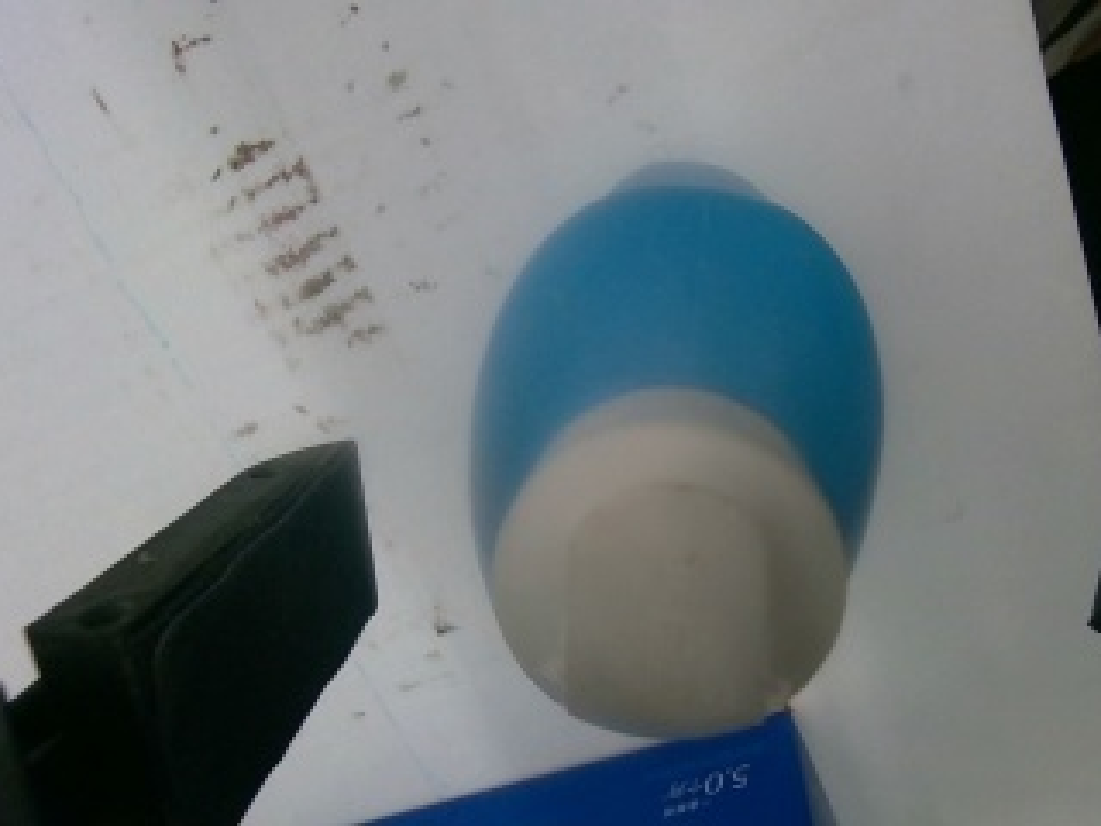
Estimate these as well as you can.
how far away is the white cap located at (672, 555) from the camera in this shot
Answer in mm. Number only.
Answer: 56
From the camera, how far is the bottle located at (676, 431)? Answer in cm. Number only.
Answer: 6.4
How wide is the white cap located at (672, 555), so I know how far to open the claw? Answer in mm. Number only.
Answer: 30
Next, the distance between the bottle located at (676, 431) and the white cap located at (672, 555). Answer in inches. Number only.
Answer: 0.5
